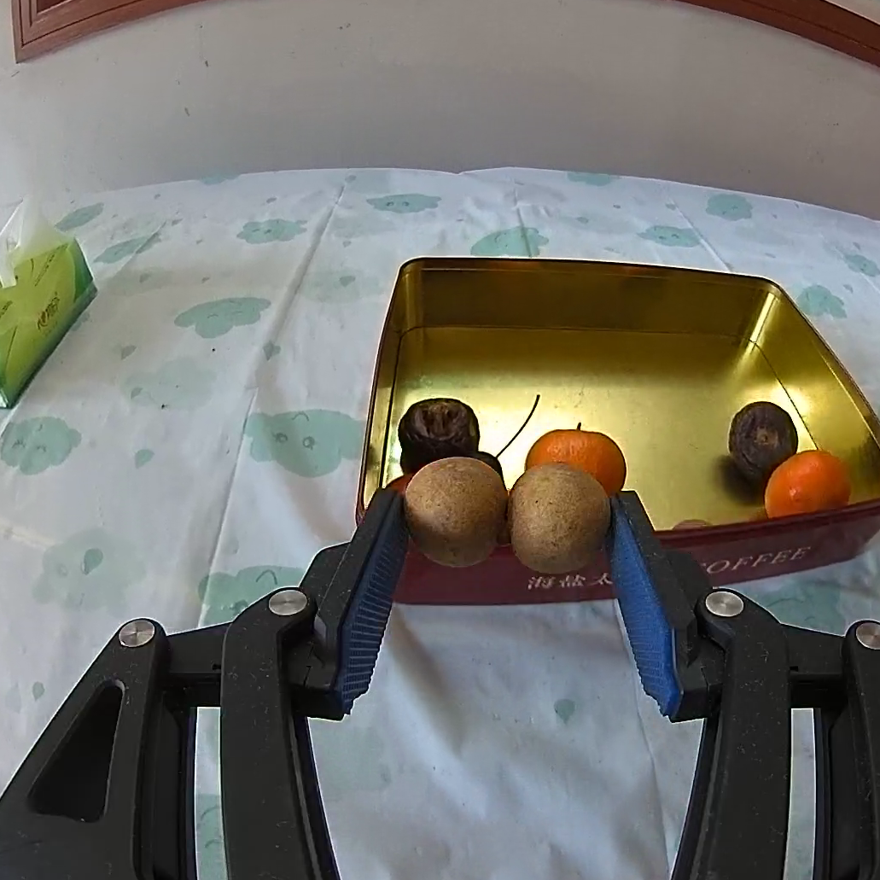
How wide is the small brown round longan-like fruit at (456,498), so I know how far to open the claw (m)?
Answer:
Just about 0.022m.
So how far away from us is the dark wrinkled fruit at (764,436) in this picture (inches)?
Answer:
It's about 9.3in away.
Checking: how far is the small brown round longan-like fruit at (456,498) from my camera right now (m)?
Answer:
Maybe 0.110m.
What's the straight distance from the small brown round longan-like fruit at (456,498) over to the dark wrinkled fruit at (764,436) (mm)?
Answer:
It comes to 188mm.
